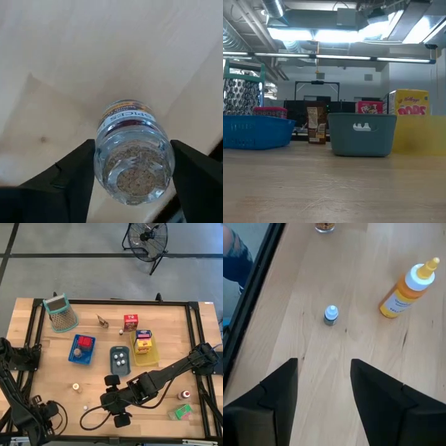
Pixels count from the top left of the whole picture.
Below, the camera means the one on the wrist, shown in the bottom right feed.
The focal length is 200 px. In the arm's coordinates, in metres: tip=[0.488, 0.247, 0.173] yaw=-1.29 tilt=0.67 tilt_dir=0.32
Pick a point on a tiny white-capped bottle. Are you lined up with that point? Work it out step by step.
Tiny white-capped bottle: at (331, 315)
Going straight down, the gripper lands at: (320, 387)
Gap right in the image ≈ 0.015 m
Gap up in the image ≈ 0.092 m
Image right, in the arm's axes = (cos(yaw), sin(yaw)) = (cos(-1.29), sin(-1.29)) = (0.277, -0.961)
Image up, in the arm's axes = (-sin(yaw), cos(yaw)) = (0.961, 0.277)
Move = gap right · image right + gap up · image up = 0.015 · (0.277, -0.961) + 0.092 · (0.961, 0.277) = (0.093, 0.011) m
New position = tip + move = (0.488, 0.247) + (0.093, 0.011) = (0.581, 0.258) m
Length of the move = √(0.093² + 0.011²) = 0.094 m
Lined up (within 0.02 m)? 0.094 ≥ 0.02, so no
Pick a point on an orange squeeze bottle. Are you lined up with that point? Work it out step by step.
Orange squeeze bottle: at (406, 288)
Going straight down, the gripper lands at: (320, 387)
Gap right in the image ≈ 0.102 m
Gap up in the image ≈ 0.107 m
Image right, in the arm's axes = (cos(yaw), sin(yaw)) = (cos(-1.29), sin(-1.29)) = (0.277, -0.961)
Image up, in the arm's axes = (-sin(yaw), cos(yaw)) = (0.961, 0.277)
Move = gap right · image right + gap up · image up = 0.102 · (0.277, -0.961) + 0.107 · (0.961, 0.277) = (0.131, -0.068) m
New position = tip + move = (0.488, 0.247) + (0.131, -0.068) = (0.619, 0.179) m
Length of the move = √(0.131² + (-0.068)²) = 0.148 m
Lined up (within 0.02 m)? 0.148 ≥ 0.02, so no
